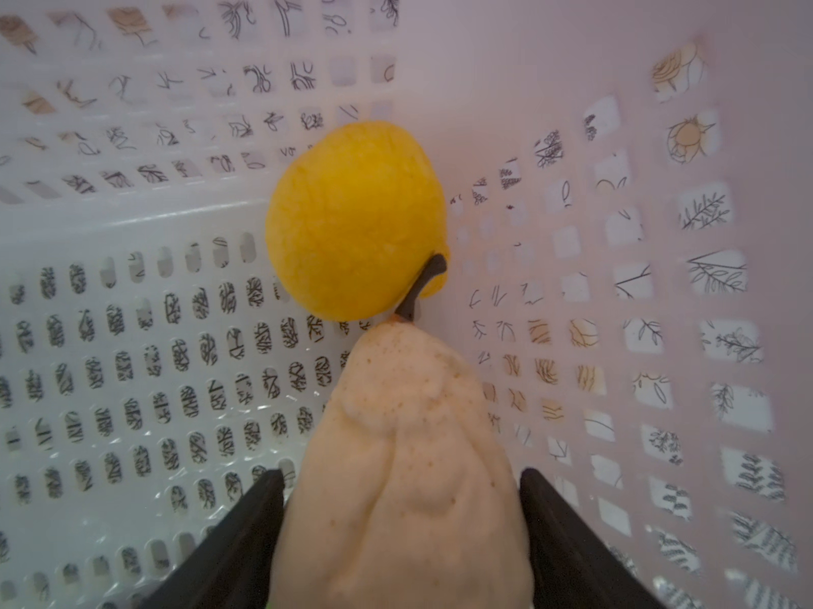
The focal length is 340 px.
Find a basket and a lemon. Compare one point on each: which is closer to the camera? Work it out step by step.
Basket: pixel (659, 148), depth ≈ 5.7 cm
Lemon: pixel (357, 214), depth ≈ 8.0 cm
Compare the depths: 5.7 < 8.0
Closer: basket
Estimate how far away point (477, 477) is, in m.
0.075
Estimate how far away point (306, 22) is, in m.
0.075
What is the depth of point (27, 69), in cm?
7.3
